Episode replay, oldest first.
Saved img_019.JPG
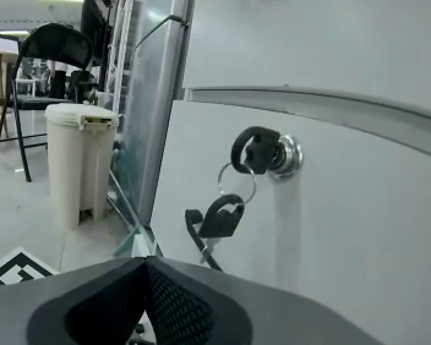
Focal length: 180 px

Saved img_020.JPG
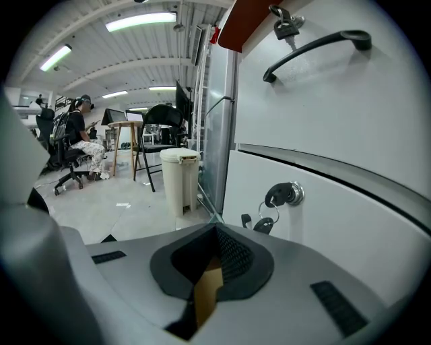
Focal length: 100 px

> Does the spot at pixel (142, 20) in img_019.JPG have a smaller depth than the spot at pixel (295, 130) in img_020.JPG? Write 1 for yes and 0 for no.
0
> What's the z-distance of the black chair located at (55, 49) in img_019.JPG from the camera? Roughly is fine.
554 mm
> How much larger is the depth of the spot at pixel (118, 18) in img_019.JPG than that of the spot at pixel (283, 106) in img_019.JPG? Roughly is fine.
1192 mm
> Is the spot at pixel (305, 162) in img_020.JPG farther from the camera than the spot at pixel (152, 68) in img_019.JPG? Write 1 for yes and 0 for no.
0
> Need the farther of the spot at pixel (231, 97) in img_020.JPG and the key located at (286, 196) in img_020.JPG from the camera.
the spot at pixel (231, 97) in img_020.JPG
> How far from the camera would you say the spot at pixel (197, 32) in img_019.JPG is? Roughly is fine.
170 mm
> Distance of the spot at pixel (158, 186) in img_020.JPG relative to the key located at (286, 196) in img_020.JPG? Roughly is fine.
1099 mm
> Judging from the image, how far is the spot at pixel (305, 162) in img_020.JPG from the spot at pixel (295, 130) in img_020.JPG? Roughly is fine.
32 mm
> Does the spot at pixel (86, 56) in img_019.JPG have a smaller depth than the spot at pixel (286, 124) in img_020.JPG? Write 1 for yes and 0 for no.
0
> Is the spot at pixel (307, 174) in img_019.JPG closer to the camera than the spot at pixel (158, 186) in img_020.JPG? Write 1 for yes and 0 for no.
1
